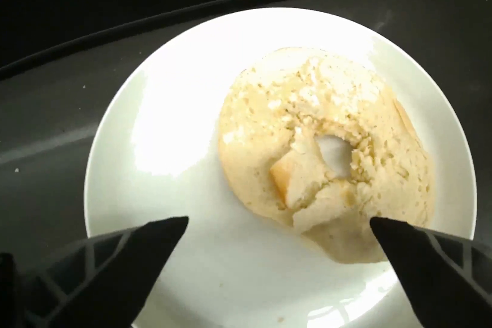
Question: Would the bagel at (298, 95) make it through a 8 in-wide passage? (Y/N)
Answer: Y

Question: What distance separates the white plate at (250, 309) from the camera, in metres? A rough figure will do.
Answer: 0.13 m

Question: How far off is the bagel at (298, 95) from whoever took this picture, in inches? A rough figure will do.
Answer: 6 in

